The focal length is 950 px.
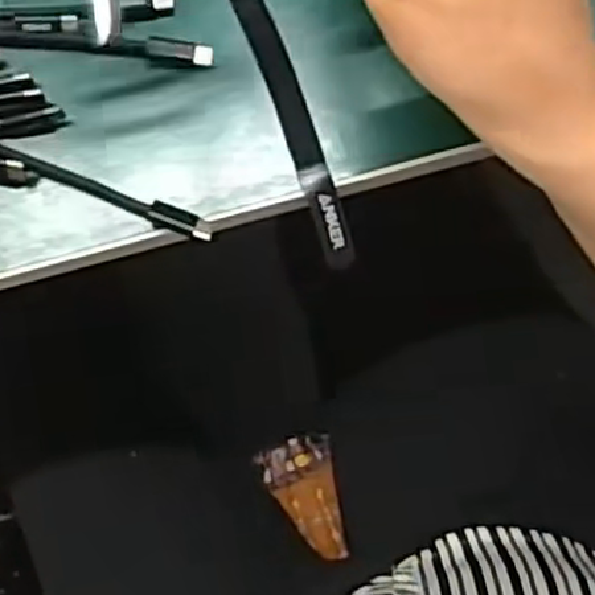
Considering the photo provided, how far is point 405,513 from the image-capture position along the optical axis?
0.601 m

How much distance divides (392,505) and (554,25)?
38.3cm

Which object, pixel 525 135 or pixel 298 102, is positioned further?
pixel 298 102

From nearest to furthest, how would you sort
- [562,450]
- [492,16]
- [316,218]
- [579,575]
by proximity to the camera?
[492,16] → [316,218] → [579,575] → [562,450]

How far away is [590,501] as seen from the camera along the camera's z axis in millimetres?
561

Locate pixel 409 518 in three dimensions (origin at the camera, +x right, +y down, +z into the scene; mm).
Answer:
(71, 140, 600)

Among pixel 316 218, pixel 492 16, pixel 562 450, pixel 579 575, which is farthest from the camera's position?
pixel 562 450

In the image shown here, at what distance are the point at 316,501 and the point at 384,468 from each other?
0.220ft

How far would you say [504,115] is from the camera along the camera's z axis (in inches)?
11.80

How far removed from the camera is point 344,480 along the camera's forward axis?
0.612m

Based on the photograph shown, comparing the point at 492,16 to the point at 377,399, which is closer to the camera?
the point at 492,16

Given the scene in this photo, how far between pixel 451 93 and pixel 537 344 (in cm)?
30.2

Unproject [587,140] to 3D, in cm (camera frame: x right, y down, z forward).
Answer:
(9.0, -4.8, 30.2)

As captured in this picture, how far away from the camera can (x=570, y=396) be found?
56.2 cm

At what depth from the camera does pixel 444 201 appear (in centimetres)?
60.3

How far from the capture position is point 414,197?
617 millimetres

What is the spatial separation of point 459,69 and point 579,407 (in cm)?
31.9

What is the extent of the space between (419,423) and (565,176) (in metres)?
0.325

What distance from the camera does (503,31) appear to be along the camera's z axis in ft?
0.919

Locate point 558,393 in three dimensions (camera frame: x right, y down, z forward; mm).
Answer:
(154, 57, 567)

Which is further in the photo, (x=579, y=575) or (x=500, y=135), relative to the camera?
(x=579, y=575)

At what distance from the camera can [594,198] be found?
0.316 metres

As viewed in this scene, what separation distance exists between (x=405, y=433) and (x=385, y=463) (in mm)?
23
